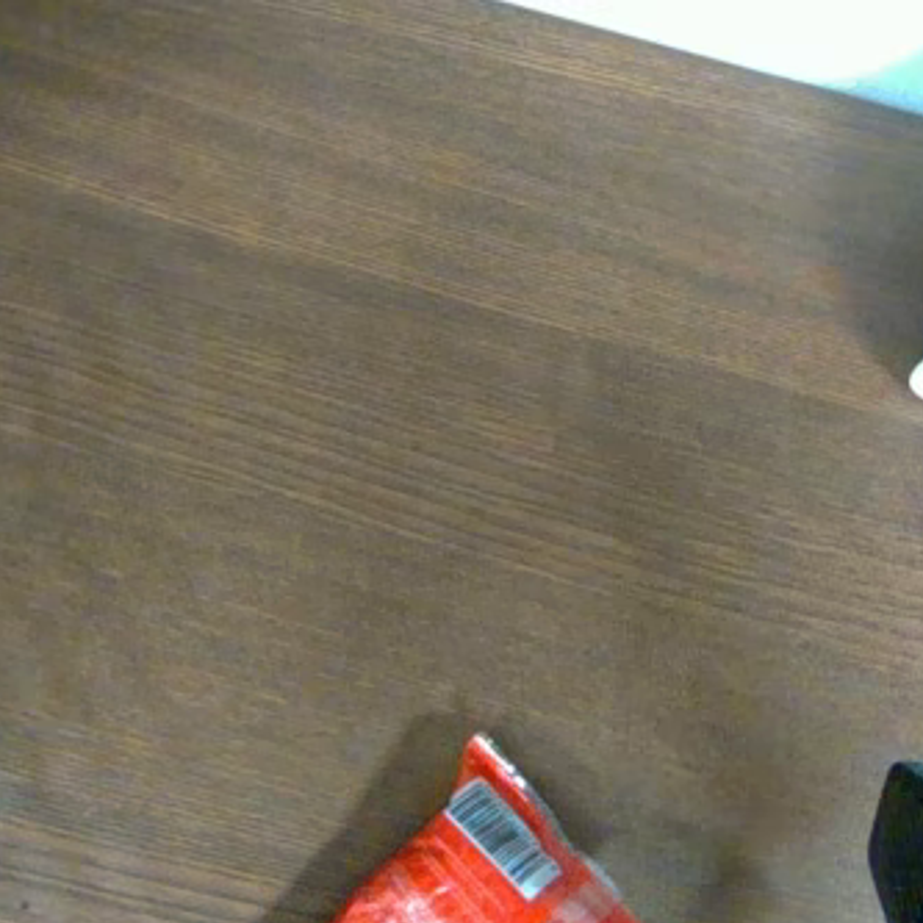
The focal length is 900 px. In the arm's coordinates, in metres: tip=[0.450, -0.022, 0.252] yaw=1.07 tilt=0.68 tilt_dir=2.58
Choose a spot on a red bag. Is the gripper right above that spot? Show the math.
Red bag: at (486, 916)
Going straight down, the gripper lands at: (401, 735)
Error right in the image ≈ 0.028 m
Error up in the image ≈ -0.057 m
Image right, in the arm's axes = (cos(yaw), sin(yaw)) = (cos(1.07), sin(1.07)) = (0.480, 0.877)
Image up, in the arm's axes = (-sin(yaw), cos(yaw)) = (-0.877, 0.480)
Move = error right * image right + error up * image up = 0.028 * (0.480, 0.877) + (-0.057) * (-0.877, 0.480) = (0.063, -0.003) m
Goal = tip + move = (0.450, -0.022) + (0.063, -0.003) = (0.513, -0.025) m
Length of the move = sqrt(0.063^2 + (-0.003)^2) = 0.063 m
Lined up (within 0.02 m)? 0.063 >= 0.02, so no
